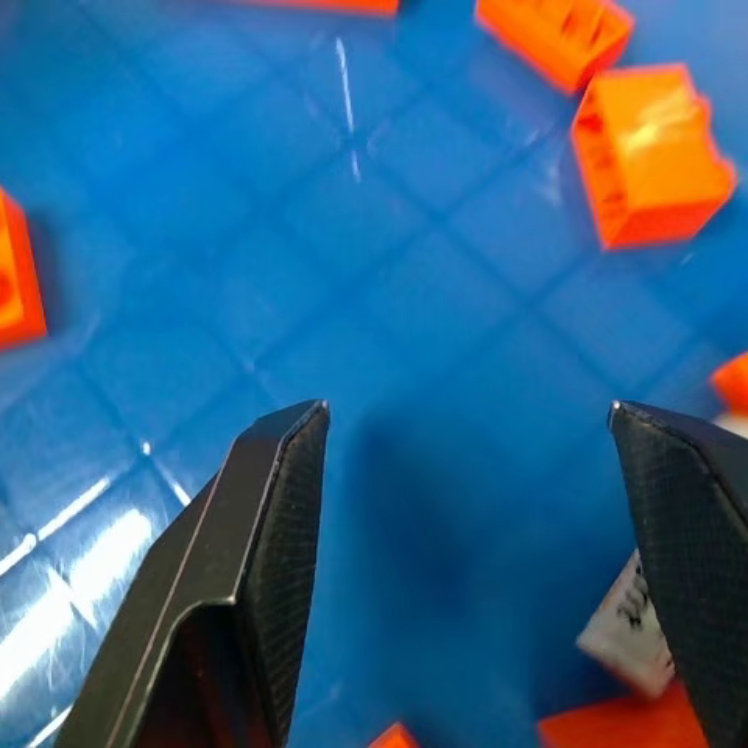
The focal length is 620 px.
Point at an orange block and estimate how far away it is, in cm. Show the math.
Pixel: (656, 178)
Edge pixels: (628, 68), (677, 239)
Span in the image = √((677 − 628)² + (239 − 68)²) = 178 px
True span ≈ 3.9 cm
Distance = focal length × true span / span in the image = 620 × 3.9 / 178 = 13.6 cm
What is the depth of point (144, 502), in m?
0.12
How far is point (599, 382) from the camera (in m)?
0.12
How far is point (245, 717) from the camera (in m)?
0.07
